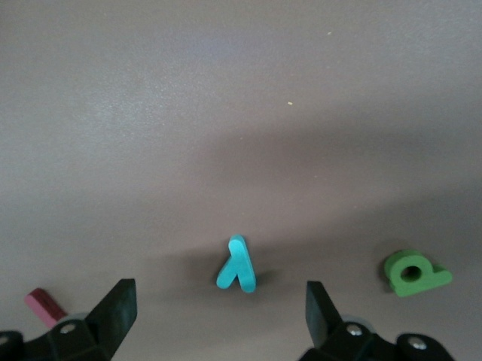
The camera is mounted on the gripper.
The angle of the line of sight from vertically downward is 12°.
